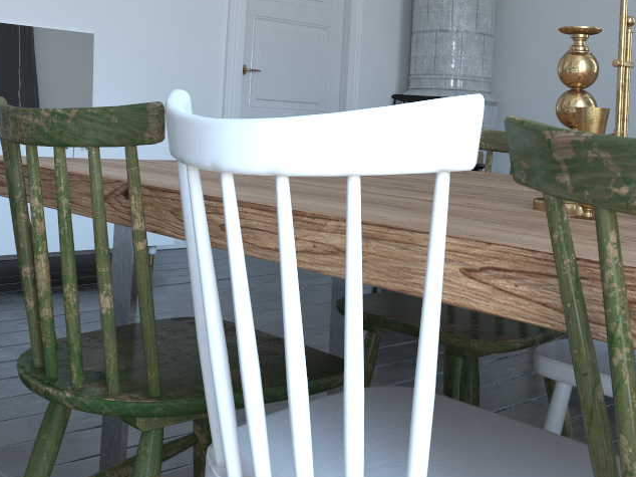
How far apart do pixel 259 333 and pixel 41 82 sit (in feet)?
11.7

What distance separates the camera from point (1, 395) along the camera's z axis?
2620 mm

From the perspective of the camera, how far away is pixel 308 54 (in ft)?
19.8

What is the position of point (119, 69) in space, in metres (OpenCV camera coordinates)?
(-1.14, -0.97, 5.05)

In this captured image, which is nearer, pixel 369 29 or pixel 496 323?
pixel 496 323

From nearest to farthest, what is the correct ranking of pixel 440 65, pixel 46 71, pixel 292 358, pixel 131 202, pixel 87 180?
pixel 292 358
pixel 131 202
pixel 87 180
pixel 46 71
pixel 440 65

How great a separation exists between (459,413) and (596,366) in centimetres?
55

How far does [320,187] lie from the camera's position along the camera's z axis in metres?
1.36

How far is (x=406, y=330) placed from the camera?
5.63 ft

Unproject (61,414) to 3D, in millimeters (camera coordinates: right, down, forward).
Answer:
(-389, 262, 1423)

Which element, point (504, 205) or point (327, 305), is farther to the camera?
point (327, 305)

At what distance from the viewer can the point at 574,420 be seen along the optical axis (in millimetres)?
2620

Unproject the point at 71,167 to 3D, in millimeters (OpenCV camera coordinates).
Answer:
(-403, -118, 1464)

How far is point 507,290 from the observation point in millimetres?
759

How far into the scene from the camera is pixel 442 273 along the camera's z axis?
0.75m

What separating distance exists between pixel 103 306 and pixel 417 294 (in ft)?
1.65

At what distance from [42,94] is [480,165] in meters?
2.36

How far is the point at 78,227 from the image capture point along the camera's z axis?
443cm

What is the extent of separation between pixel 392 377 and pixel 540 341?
1315 mm

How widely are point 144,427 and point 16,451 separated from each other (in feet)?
3.72

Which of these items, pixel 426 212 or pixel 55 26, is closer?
pixel 426 212

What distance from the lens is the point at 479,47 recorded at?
6.16m

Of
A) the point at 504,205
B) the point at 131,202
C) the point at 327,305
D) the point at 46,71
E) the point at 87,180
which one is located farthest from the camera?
the point at 46,71
